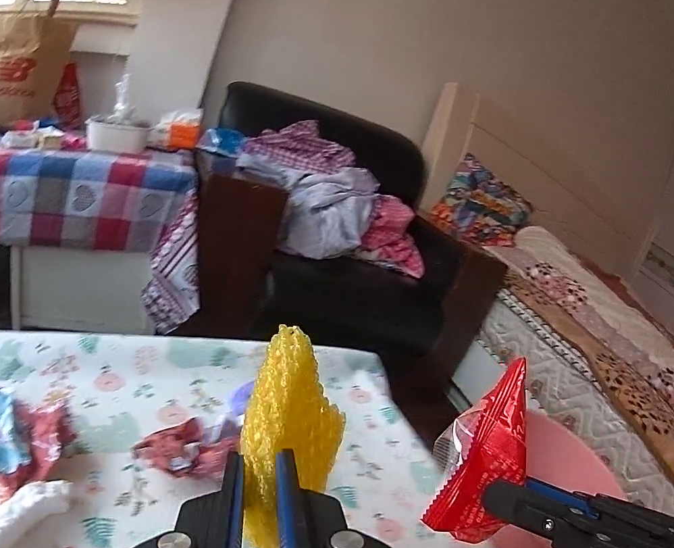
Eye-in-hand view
Operator: Is the separation between the surface at (286, 380) and the camera under 10in?
(1) Yes
(2) No
Robot: (1) Yes
Operator: How far off is the red crumpled wrapper at (184, 449) from whoever took this picture?
(1) 8.3in
(2) 12.6in
Robot: (1) 8.3in
Operator: Report the depth value at the white tissue at (9, 530).
(1) 7.8in
(2) 4.9in
Robot: (2) 4.9in
Operator: How far off is the blue-and-red crumpled wrapper at (9, 428) from whoever took this picture?
(1) 7.1in
(2) 1.9in
(3) 1.0in
(4) 3.6in
Robot: (1) 7.1in
Operator: Determine the distance from the white tissue at (9, 530) to the red crumpled wrapper at (184, 449).
(1) 4.4in
(2) 2.5in
Robot: (1) 4.4in
Operator: Give the depth of the bed at (603, 340) relative to the camera.
(1) 43.2in
(2) 20.8in
Robot: (1) 43.2in
Operator: what depth is the surface at (125, 130) at
(1) 35.1in
(2) 18.5in
(3) 66.7in
Robot: (1) 35.1in
